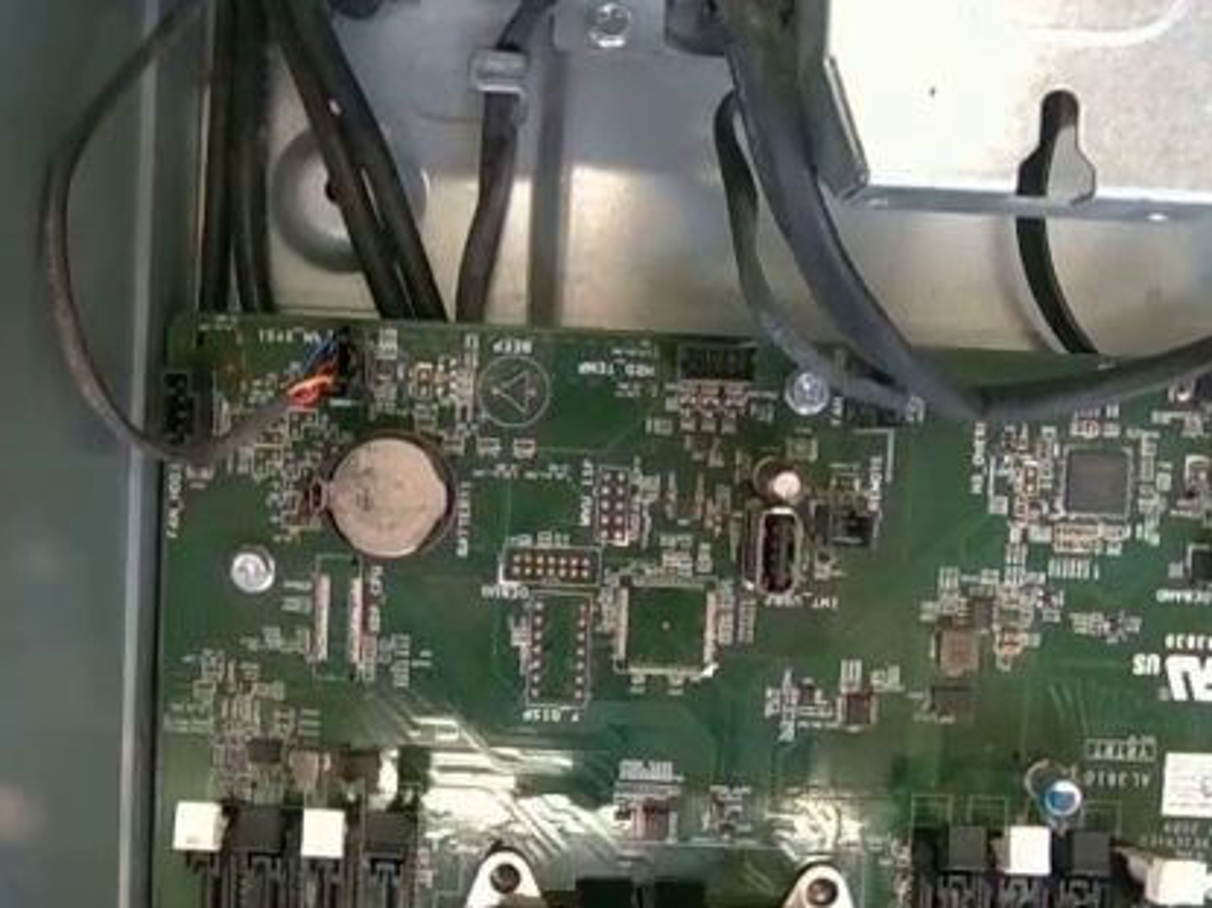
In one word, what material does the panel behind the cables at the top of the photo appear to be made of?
Metal
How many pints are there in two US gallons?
16 pints
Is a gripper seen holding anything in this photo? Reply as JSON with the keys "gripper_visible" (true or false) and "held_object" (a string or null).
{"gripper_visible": false, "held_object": null}
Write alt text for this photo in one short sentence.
The inside of an electronic device, with dark cables running above a green circuit board.
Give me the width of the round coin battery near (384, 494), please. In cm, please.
Width-wise, the round coin battery near (384, 494) comes in at 2.2 cm.
